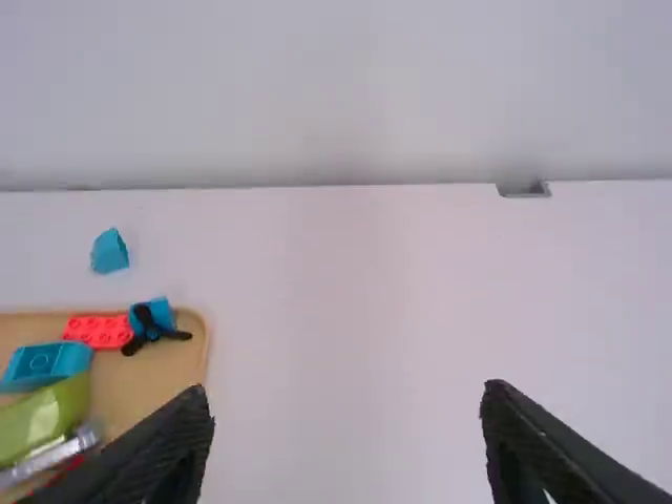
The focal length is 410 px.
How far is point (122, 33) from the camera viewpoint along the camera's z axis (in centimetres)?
40.7

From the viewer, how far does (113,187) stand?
1.777ft

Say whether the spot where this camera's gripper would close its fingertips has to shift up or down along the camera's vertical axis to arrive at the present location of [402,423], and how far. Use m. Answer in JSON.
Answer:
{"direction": "down", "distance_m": 0.098}

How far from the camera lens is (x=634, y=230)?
0.47 meters

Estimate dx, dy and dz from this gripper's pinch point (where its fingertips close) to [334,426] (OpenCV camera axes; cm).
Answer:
(-0.9, 10.0, 22.6)

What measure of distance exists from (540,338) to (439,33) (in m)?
0.32

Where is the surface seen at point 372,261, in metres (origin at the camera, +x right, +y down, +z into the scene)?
(0.029, 0.006, 0.436)

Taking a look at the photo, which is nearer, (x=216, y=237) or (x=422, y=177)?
(x=216, y=237)

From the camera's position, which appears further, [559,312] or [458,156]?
[458,156]

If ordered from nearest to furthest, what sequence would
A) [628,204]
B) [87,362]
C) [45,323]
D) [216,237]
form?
[87,362], [45,323], [216,237], [628,204]

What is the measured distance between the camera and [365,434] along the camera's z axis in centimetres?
31.7

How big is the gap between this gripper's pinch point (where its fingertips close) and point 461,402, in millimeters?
272

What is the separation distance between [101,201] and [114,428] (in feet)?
0.97

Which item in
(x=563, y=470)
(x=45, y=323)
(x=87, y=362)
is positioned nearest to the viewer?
(x=563, y=470)

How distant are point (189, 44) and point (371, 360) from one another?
36.4 centimetres

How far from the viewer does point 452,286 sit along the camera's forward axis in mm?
414

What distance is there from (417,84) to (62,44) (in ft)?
1.22

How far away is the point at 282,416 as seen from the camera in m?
0.33

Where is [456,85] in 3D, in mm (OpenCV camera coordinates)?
(126, -193, 461)

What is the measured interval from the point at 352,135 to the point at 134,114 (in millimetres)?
255

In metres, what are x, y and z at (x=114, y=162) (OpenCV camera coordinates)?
(-0.291, -0.119, 0.515)

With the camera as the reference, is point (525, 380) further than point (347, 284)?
No

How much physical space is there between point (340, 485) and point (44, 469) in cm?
19.9

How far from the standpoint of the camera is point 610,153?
53.1 centimetres

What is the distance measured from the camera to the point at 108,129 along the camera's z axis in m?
0.48

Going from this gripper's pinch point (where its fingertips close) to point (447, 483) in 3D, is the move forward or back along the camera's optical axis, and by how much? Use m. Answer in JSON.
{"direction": "forward", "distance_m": 0.200}

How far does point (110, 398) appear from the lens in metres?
0.33
